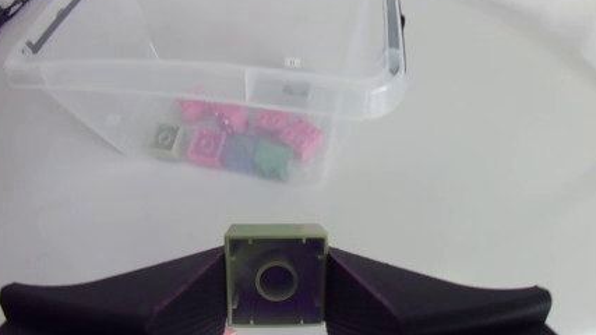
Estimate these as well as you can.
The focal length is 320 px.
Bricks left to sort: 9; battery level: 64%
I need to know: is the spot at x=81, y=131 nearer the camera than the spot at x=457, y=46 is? yes
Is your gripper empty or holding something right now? My gripper is closed around a small olive-coloured brick.
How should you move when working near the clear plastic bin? I should move slowly and keep clear of its rim so I don't bump it or tip it over.
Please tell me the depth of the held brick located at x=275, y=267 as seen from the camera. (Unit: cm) about 9.2cm
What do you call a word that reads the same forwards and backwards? A word that reads the same in both directions is called a palindrome.
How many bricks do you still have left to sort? 9 bricks
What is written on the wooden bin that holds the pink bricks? The bin isn't wooden; it's clear plastic.
